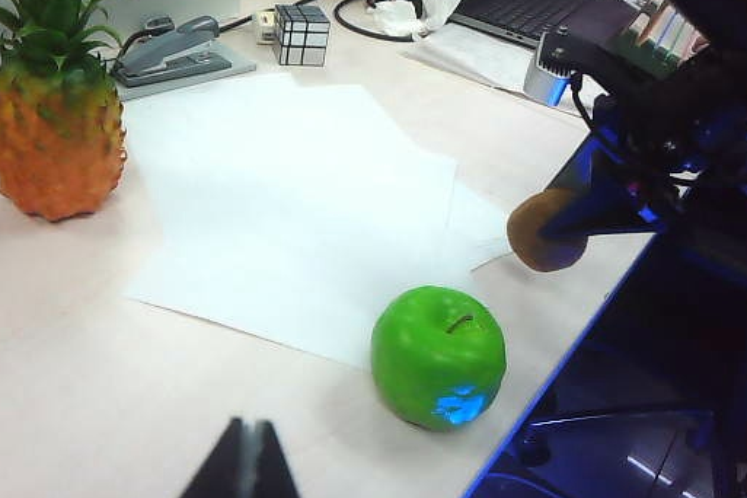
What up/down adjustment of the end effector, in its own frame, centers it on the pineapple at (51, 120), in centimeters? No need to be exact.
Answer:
12 centimeters down
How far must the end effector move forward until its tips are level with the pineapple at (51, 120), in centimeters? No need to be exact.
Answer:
35 centimeters
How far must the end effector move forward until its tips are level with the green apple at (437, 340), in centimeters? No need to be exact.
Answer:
21 centimeters
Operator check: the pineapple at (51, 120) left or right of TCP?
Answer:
Left
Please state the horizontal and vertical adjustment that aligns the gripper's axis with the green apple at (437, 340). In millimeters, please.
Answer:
75 millimeters to the right; 185 millimeters down
